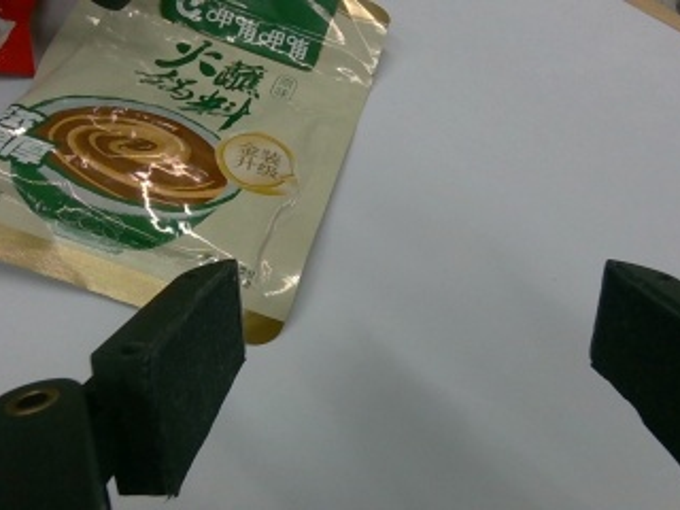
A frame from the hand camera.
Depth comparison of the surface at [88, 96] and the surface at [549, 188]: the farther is the surface at [549, 188].
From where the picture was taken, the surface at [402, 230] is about 17.5 centimetres away.
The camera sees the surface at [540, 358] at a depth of 15.2 centimetres.
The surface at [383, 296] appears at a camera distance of 15.8 centimetres.
